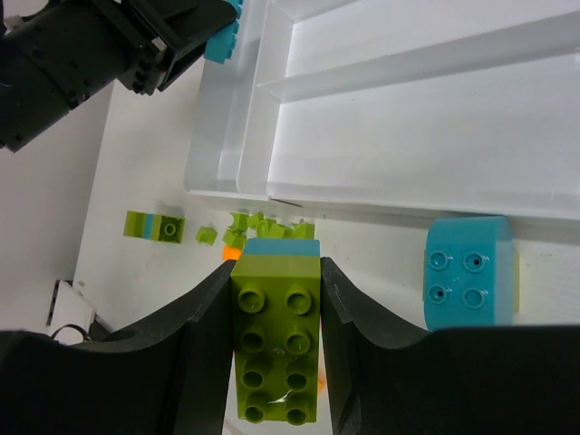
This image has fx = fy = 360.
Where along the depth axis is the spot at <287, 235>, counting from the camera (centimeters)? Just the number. 30.8
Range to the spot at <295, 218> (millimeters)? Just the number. 316
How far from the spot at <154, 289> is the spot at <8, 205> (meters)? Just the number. 0.397
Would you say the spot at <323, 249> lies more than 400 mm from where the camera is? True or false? false
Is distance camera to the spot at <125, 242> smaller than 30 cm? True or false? false
